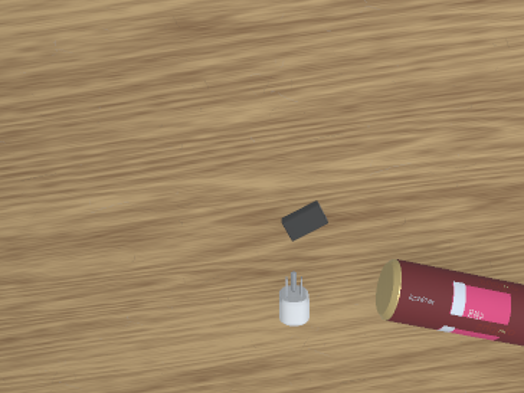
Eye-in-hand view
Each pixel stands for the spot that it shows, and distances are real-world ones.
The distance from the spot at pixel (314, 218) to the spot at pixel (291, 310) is 80 mm.
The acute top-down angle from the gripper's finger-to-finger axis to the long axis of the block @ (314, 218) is 27°.
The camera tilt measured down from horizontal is 74°.
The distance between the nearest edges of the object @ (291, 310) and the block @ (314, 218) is 29 mm.
